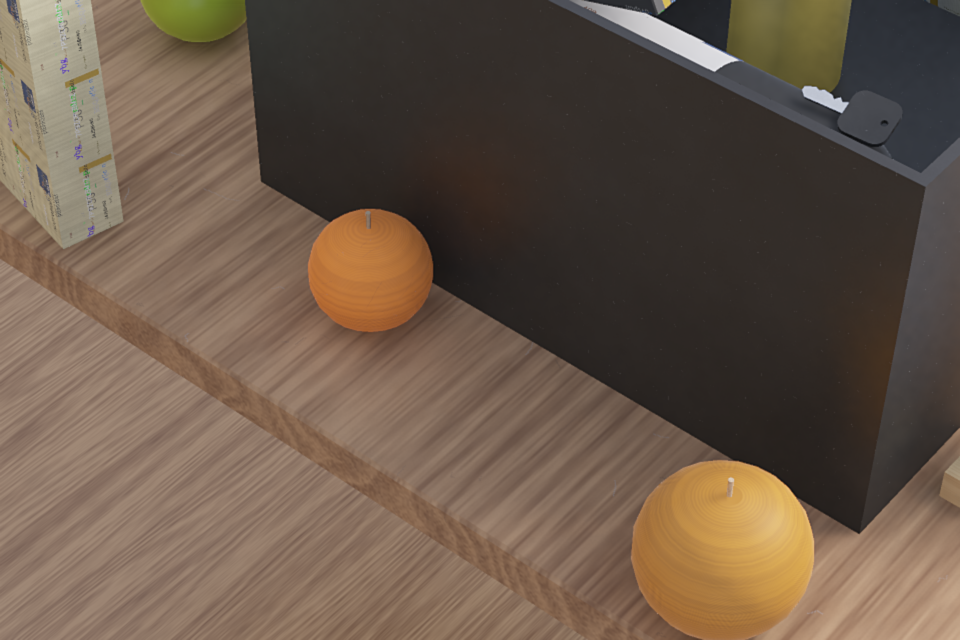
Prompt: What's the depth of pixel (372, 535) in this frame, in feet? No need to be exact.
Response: 6 feet

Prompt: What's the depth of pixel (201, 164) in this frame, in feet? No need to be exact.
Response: 4 feet

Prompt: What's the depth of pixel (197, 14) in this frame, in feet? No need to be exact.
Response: 4 feet

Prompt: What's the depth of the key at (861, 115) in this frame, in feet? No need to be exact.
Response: 4 feet

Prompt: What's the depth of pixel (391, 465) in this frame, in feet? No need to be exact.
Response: 4 feet

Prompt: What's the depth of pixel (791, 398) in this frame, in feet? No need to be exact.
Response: 3 feet

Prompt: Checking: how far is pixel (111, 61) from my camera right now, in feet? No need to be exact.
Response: 4 feet

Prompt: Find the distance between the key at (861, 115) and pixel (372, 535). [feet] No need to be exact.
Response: 3 feet

